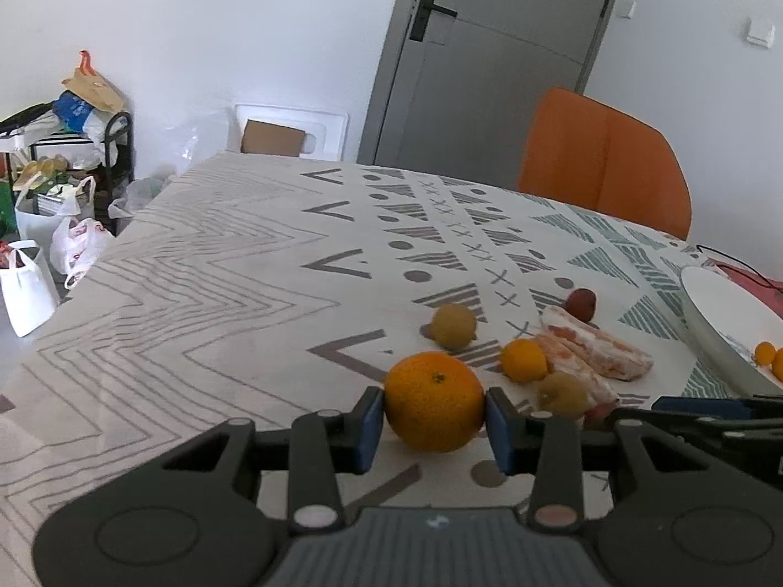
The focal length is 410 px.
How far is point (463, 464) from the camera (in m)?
0.17
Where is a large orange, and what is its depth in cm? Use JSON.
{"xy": [433, 401], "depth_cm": 14.2}
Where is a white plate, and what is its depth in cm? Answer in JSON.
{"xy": [739, 329], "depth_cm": 35.9}
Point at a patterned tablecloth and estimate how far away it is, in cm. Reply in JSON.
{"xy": [221, 284], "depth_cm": 21.7}
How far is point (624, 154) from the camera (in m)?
0.80
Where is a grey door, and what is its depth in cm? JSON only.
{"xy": [496, 42], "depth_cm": 139.8}
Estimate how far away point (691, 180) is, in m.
1.06
